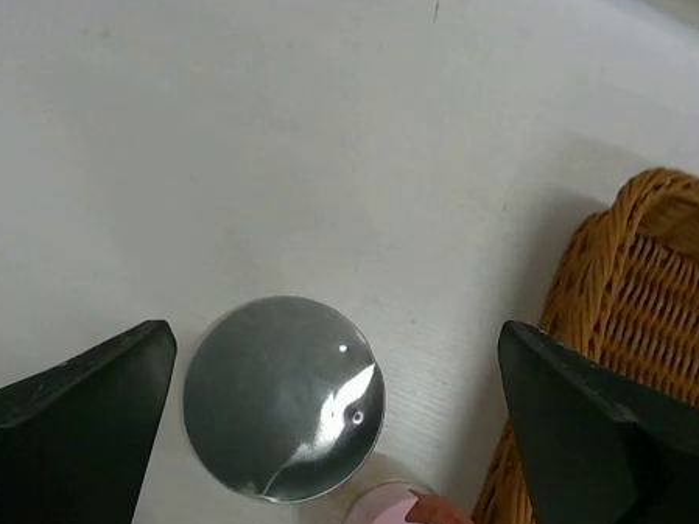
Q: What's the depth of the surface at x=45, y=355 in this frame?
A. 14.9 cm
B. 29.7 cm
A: B. 29.7 cm
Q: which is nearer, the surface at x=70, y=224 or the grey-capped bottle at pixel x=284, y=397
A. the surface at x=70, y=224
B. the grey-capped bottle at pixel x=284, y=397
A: B. the grey-capped bottle at pixel x=284, y=397
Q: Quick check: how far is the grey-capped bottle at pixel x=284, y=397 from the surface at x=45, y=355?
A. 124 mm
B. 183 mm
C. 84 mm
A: B. 183 mm
